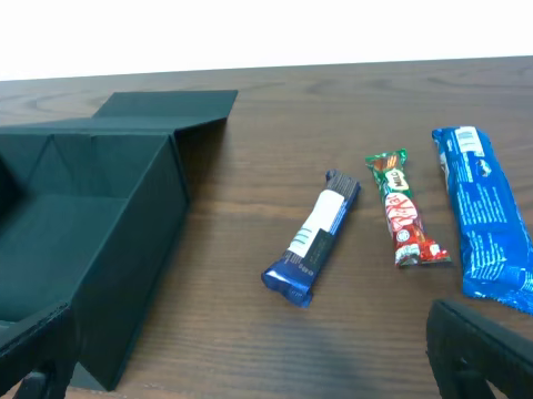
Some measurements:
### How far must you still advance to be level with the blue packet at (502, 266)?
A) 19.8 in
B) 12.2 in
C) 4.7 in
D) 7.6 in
C)

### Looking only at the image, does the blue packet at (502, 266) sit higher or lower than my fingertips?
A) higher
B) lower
A)

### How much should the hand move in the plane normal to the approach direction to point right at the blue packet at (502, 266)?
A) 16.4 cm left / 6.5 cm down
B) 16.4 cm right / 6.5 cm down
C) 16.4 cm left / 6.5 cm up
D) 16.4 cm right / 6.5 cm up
B)

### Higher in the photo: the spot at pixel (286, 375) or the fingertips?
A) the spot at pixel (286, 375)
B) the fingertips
B)

